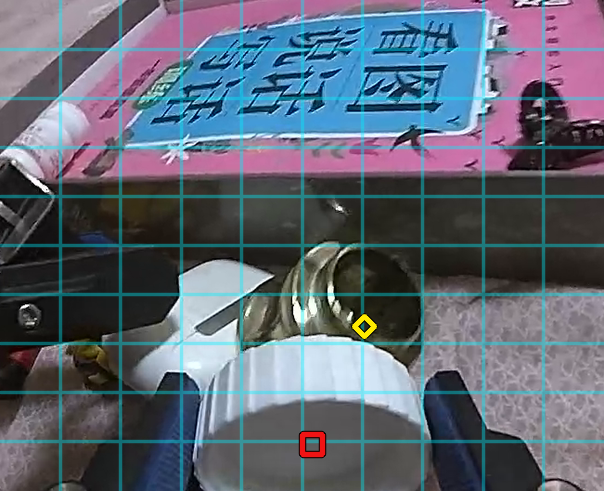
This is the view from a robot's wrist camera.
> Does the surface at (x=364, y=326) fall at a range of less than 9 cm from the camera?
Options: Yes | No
No
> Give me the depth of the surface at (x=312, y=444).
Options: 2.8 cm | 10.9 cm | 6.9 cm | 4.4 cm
10.9 cm
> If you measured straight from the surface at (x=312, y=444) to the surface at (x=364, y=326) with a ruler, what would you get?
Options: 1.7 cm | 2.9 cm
2.9 cm
